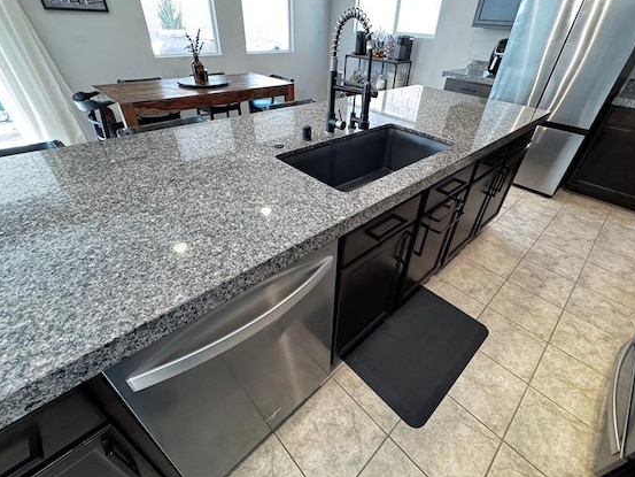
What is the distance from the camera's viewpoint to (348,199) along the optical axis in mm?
900

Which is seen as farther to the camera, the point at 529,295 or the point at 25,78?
the point at 25,78

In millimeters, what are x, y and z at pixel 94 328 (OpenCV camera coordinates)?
(-383, 153, 523)

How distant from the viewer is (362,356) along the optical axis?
1.56m

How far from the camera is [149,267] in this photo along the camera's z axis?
645 mm

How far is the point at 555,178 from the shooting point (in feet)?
9.12

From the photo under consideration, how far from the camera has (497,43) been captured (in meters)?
3.26

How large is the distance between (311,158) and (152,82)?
9.32 ft

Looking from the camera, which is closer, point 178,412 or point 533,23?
point 178,412

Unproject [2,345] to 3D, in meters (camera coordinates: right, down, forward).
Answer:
(-0.51, 0.17, 0.50)

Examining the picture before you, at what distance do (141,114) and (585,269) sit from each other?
3674 mm

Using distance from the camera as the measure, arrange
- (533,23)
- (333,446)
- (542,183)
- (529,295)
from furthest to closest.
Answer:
1. (542,183)
2. (533,23)
3. (529,295)
4. (333,446)

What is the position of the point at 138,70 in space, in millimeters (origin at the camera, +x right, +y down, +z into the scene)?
(-2202, -2076, 3634)

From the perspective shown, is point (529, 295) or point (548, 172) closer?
point (529, 295)

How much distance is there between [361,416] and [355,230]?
918mm

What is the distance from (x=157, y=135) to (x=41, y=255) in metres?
0.86

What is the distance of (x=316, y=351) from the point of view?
1167mm

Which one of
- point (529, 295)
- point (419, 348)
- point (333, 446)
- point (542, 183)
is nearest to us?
point (333, 446)

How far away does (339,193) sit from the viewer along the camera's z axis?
929mm

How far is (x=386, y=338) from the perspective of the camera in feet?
5.39

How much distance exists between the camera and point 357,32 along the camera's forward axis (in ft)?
14.1

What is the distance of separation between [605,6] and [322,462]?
3527mm

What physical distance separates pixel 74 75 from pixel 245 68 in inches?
83.7
